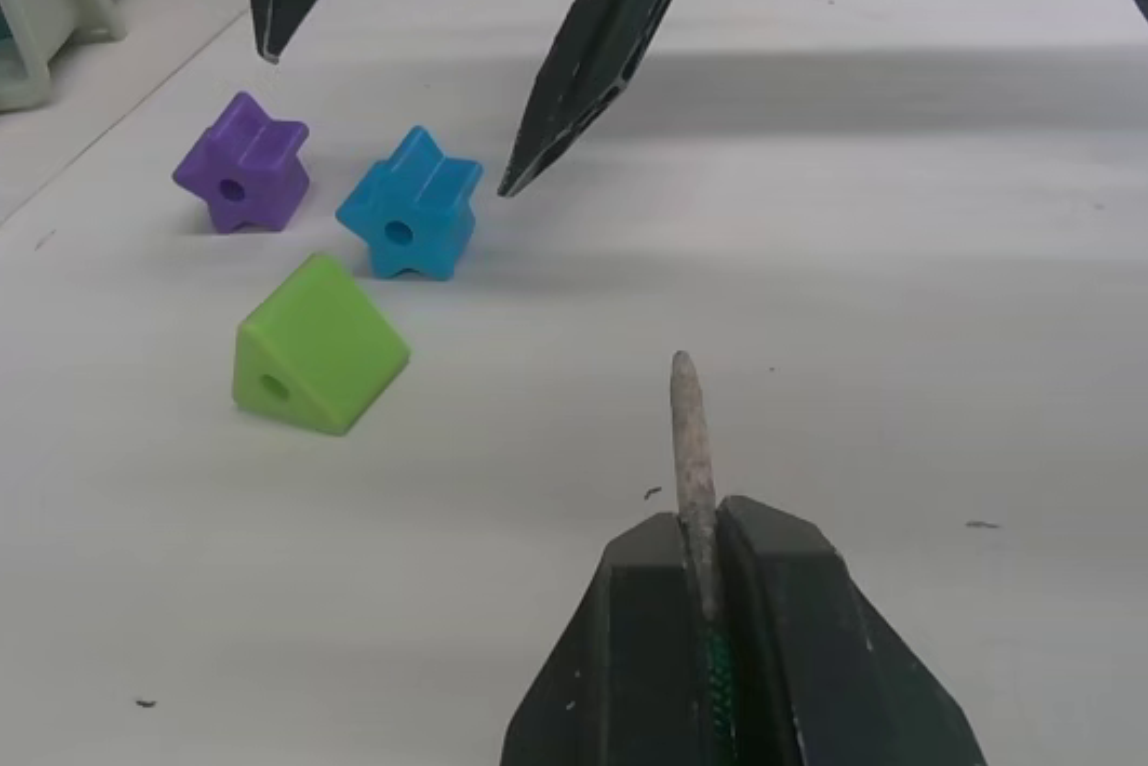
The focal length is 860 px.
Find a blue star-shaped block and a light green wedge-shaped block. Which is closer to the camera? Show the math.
Blue star-shaped block: at (407, 208), depth: about 22.0 cm
Light green wedge-shaped block: at (316, 355), depth: about 19.1 cm
Depths: 19.1 < 22.0
Closer to the camera: light green wedge-shaped block
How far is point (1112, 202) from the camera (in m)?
0.24
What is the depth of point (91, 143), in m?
0.33
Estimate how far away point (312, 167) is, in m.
0.29
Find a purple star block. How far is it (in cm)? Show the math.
Position in the image: (241, 167)
Edge pixels: (211, 224), (284, 121)
Size in the image = sqrt((284 - 211)^2 + (224 - 121)^2) = 126 px
Physical size: about 3.8 cm
Depth = focal length * physical size / size in the image = 860 * 3.8 / 126 = 25.9 cm
